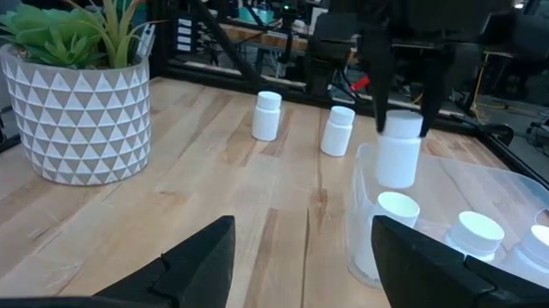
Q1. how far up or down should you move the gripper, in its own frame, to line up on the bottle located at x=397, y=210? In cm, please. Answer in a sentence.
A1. The TCP, moving up or down in the end effector's frame to center on the bottle located at x=397, y=210, needs to go 5.9 cm down.

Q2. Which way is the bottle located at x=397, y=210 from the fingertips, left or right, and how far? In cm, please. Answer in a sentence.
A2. The horizontal offset in the image from the tool tip to the bottle located at x=397, y=210 is 8.1 cm right.

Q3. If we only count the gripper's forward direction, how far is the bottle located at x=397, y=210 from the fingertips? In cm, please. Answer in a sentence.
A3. Moving straight along its axis, the tool tip reaches the level of the bottle located at x=397, y=210 after 13.4 cm.

